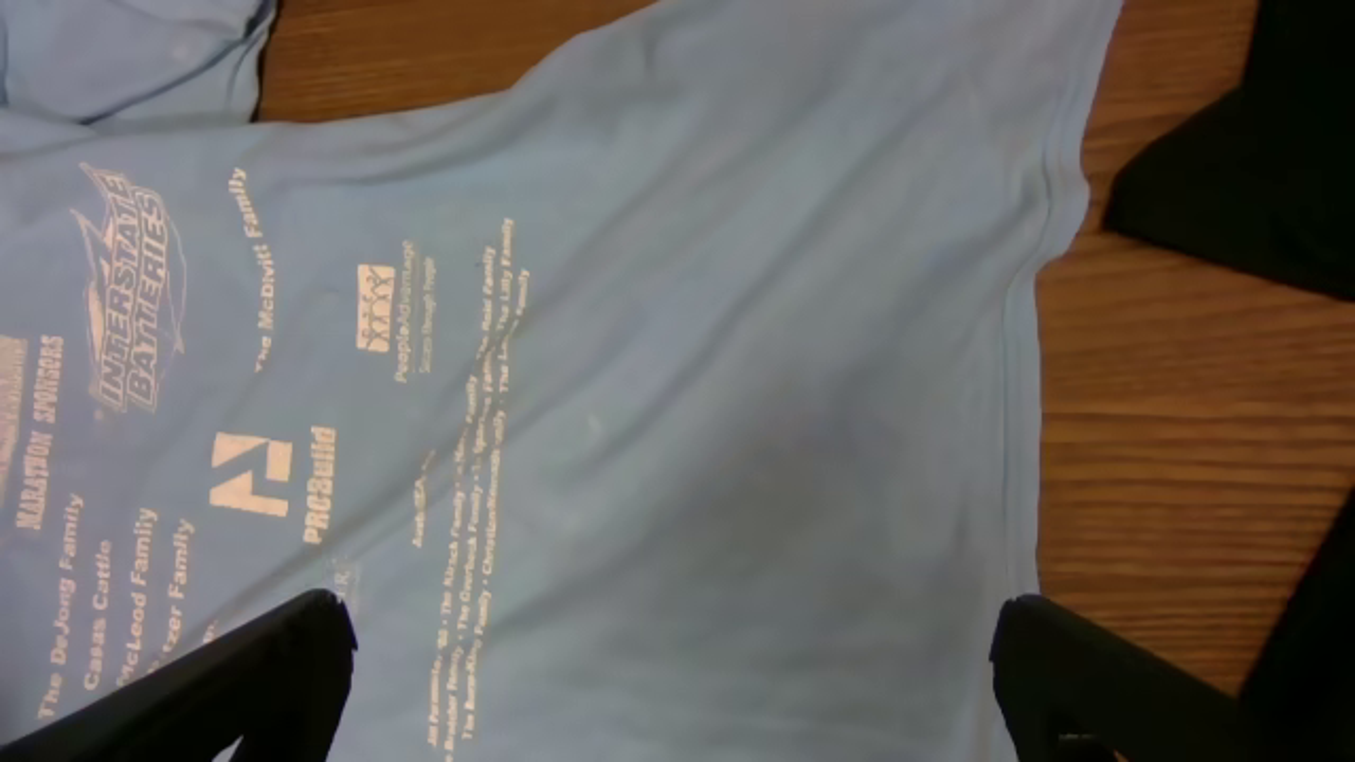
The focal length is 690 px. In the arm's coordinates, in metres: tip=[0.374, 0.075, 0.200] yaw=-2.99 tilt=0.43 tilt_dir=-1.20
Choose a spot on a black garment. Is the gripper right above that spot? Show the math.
Black garment: pixel (1235, 193)
Where the gripper would land: (722, 455)
Error right in the picture ≈ 0.203 m
Error up in the picture ≈ 0.109 m
Picture right, in the arm's axes = (cos(yaw), sin(yaw)) = (cos(-2.99), sin(-2.99)) = (-0.989, -0.151)
Picture up, in the arm's axes = (-sin(yaw), cos(yaw)) = (0.151, -0.989)
Move = error right · picture right + error up · picture up = 0.203 · (-0.989, -0.151) + 0.109 · (0.151, -0.989) = (-0.184, -0.138) m
New position = tip + move = (0.374, 0.075) + (-0.184, -0.138) = (0.190, -0.063) m
Length of the move = √((-0.184)² + (-0.138)²) = 0.230 m
Lined up (within 0.02 m)? 0.230 ≥ 0.02, so no
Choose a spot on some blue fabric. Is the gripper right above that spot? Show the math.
Blue fabric: pixel (543, 360)
Where the gripper would land: (722, 455)
Error right in the picture ≈ -0.082 m
Error up in the picture ≈ 0.042 m
Picture right, in the arm's axes = (cos(yaw), sin(yaw)) = (cos(-2.99), sin(-2.99)) = (-0.989, -0.151)
Picture up, in the arm's axes = (-sin(yaw), cos(yaw)) = (0.151, -0.989)
Move = error right · picture right + error up · picture up = -0.082 · (-0.989, -0.151) + 0.042 · (0.151, -0.989) = (0.087, -0.029) m
New position = tip + move = (0.374, 0.075) + (0.087, -0.029) = (0.461, 0.046) m
Length of the move = √(0.087² + (-0.029)²) = 0.092 m
Lined up (within 0.02 m)? 0.092 ≥ 0.02, so no
